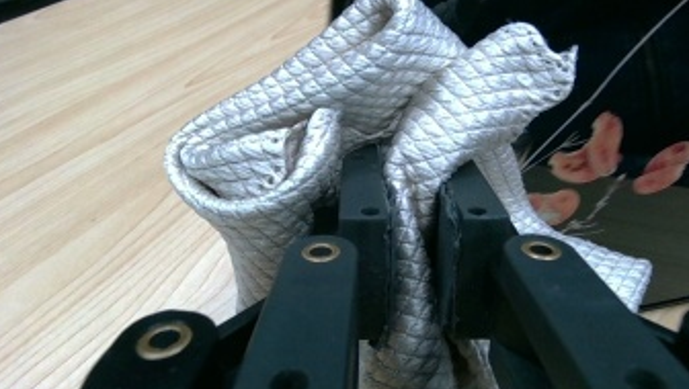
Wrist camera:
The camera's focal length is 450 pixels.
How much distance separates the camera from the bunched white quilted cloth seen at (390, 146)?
0.10 metres
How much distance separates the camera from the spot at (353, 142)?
0.10 metres
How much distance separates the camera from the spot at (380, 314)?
0.08 metres
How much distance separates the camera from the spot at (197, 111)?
0.28 metres
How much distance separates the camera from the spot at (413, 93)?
0.10 metres
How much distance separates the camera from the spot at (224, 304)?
0.19 metres
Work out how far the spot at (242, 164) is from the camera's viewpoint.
0.10 metres
